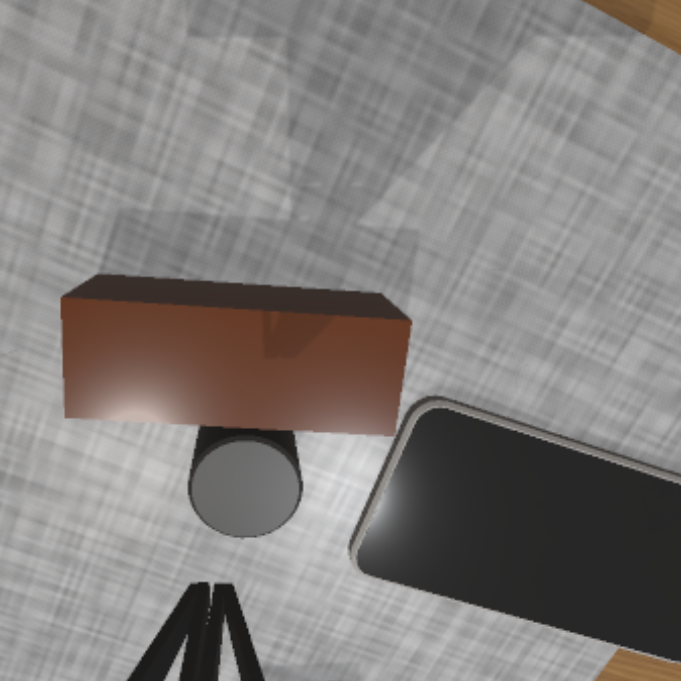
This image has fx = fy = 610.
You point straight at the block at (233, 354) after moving 0.1 centimetres to the right and 3.2 centimetres up.
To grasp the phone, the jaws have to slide right.
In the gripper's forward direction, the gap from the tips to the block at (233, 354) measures 6.1 centimetres.
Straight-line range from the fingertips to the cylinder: 6.6 centimetres.
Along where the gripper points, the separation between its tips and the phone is 10.1 centimetres.
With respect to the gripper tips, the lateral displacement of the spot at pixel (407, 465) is 5.9 centimetres to the right.
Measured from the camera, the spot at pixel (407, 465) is 21.4 centimetres away.
